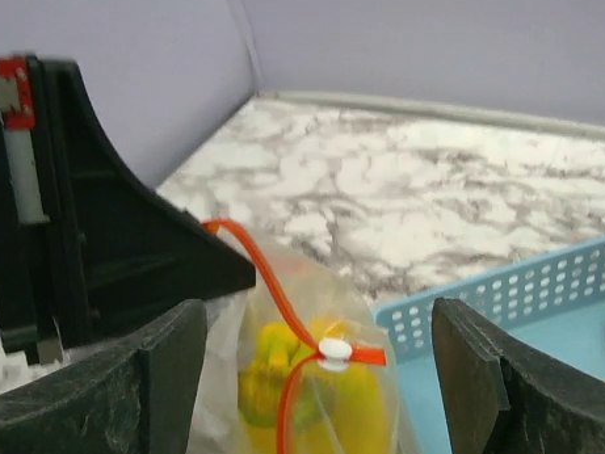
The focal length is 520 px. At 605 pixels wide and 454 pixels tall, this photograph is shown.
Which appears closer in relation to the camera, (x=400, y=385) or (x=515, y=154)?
(x=400, y=385)

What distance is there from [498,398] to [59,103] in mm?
152

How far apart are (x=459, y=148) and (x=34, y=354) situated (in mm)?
608

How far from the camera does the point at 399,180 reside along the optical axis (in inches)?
26.03

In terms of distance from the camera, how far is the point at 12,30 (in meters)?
0.612

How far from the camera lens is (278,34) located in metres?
0.849

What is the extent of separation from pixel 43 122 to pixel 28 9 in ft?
1.840

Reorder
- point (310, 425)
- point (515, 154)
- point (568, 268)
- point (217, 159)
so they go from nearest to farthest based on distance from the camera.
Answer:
1. point (310, 425)
2. point (568, 268)
3. point (515, 154)
4. point (217, 159)

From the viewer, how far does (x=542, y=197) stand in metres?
0.578

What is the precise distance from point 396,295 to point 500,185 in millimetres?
204

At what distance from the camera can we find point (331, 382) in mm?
272

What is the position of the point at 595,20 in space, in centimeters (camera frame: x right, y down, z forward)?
(33.9, -24.0, 57.8)

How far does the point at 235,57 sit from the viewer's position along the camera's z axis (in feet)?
2.945

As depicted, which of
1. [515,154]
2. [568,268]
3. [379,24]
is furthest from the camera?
[379,24]

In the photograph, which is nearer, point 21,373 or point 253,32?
point 21,373

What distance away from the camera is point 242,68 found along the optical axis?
0.918m

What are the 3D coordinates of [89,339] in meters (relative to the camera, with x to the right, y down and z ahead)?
(-0.076, 0.041, 0.190)

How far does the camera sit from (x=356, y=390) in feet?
0.920

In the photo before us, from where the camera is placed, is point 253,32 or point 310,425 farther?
point 253,32

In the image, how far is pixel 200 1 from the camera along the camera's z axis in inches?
32.05

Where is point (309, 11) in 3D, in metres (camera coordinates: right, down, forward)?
(0.011, -0.323, 0.785)

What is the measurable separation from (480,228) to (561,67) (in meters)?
0.251

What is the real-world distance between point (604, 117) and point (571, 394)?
692mm
